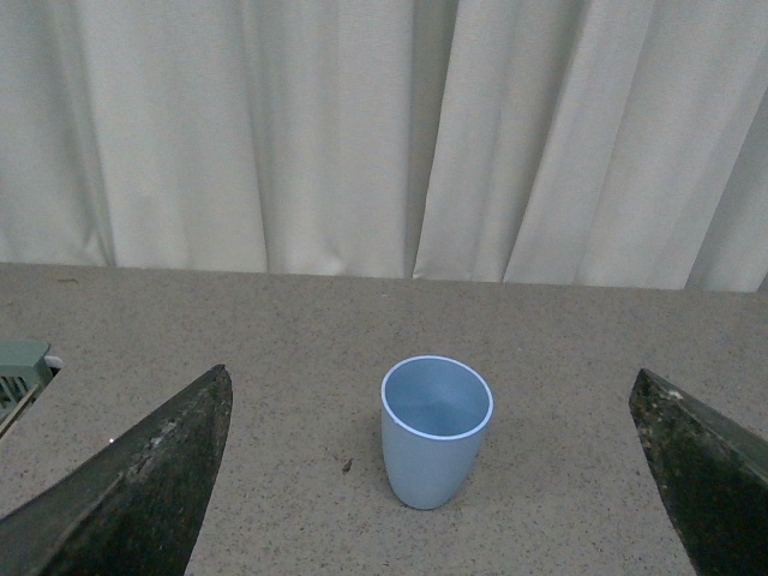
The cup less wide than 10 cm? Return a boolean. -> true
What length does the cup have? Reply in plain English. -> 11 cm end to end.
